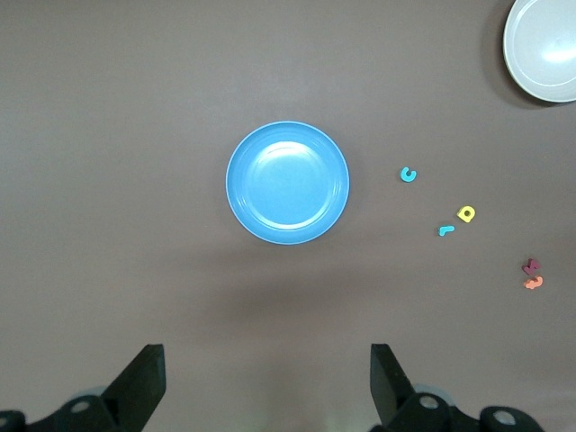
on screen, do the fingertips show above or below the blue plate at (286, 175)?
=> Below.
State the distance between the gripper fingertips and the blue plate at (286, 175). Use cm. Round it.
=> 43 cm.
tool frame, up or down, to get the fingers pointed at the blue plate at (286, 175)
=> Up.
